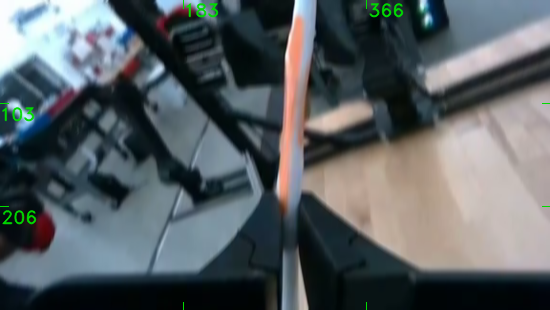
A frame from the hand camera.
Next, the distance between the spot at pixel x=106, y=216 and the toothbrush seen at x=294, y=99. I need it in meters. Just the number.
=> 3.97
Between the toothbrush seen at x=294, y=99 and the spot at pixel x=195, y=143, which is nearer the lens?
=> toothbrush seen at x=294, y=99
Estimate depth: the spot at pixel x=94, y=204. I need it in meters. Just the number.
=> 3.91
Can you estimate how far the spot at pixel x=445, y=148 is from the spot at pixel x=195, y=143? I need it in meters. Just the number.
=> 3.17
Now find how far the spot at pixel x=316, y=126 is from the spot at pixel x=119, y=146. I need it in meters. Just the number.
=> 3.94
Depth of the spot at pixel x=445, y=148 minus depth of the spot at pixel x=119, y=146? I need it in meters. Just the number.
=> -3.53
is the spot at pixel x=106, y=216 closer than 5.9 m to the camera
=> yes
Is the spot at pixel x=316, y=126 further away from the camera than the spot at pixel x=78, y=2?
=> no
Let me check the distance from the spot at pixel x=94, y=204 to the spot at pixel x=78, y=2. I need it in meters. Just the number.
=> 2.93
